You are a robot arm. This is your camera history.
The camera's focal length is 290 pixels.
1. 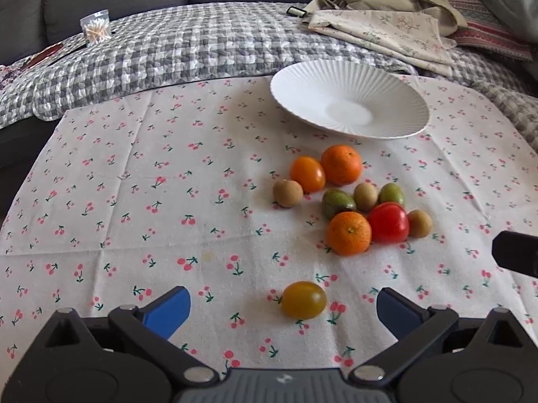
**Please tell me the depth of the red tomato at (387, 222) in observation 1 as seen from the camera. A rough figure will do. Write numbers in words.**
twenty-four centimetres

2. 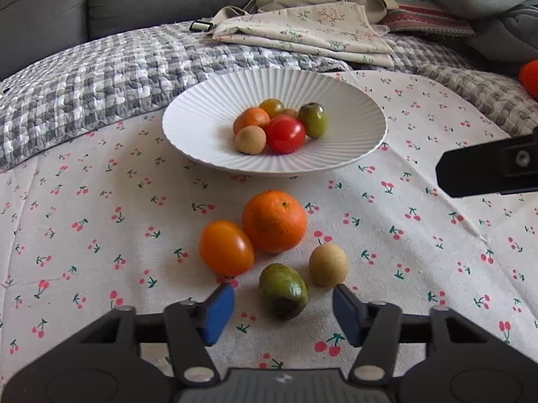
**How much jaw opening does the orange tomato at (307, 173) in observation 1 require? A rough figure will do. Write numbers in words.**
four centimetres

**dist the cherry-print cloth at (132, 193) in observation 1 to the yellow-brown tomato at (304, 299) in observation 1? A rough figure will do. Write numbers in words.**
twenty-one centimetres

